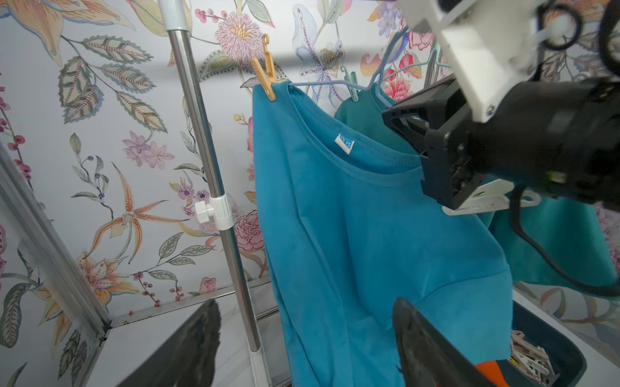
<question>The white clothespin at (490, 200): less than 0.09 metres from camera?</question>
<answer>no</answer>
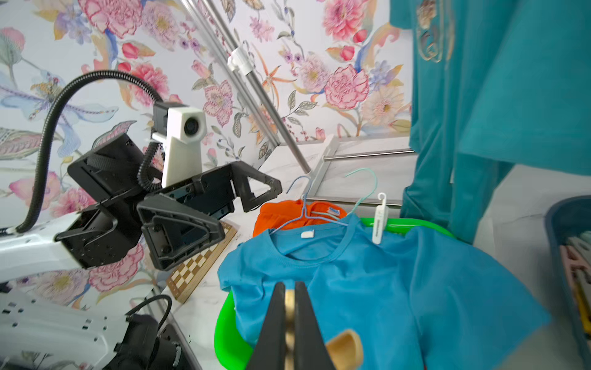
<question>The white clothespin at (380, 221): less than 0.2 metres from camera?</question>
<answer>no</answer>
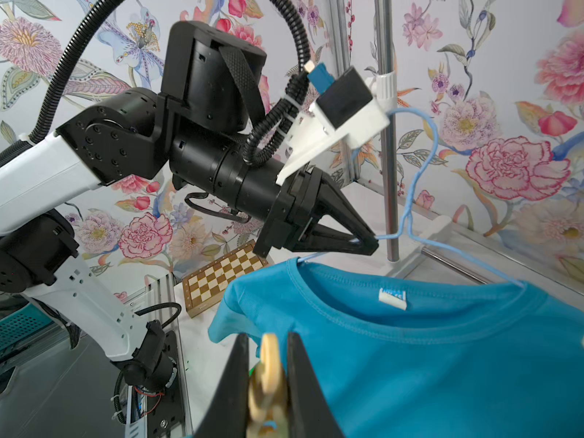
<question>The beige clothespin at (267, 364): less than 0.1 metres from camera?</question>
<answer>yes</answer>
